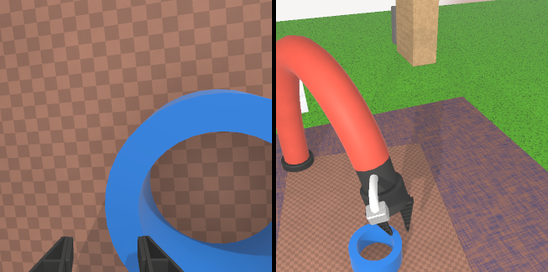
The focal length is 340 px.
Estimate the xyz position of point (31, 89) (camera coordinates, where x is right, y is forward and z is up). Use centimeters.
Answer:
(-6.7, 21.1, 3.0)

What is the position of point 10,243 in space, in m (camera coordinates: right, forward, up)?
(-0.090, 0.233, -0.077)

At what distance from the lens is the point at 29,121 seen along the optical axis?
0.215 m

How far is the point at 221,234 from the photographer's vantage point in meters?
0.208

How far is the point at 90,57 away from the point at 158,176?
3.27 inches

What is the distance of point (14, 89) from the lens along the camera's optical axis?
21.3cm

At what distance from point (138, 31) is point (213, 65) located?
4.7 centimetres

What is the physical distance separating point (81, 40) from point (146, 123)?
0.261ft

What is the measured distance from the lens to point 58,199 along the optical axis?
221 mm

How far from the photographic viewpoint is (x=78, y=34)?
201 mm

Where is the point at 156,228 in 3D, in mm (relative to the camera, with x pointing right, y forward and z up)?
(11, 188, -51)

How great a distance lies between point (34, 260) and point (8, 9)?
0.559 feet

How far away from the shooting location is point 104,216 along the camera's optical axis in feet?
0.714

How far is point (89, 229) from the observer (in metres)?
0.221

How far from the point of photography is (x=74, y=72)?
205 mm

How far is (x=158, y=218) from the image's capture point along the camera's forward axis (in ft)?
0.660
